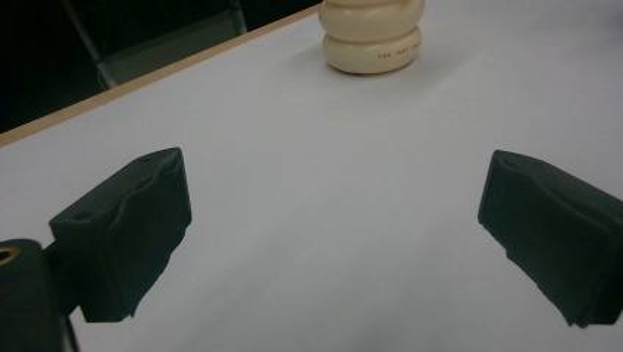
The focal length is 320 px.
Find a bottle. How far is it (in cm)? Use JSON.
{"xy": [371, 43], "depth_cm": 29.8}
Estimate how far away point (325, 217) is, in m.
0.187
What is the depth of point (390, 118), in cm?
25.9
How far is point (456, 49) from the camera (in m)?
0.344
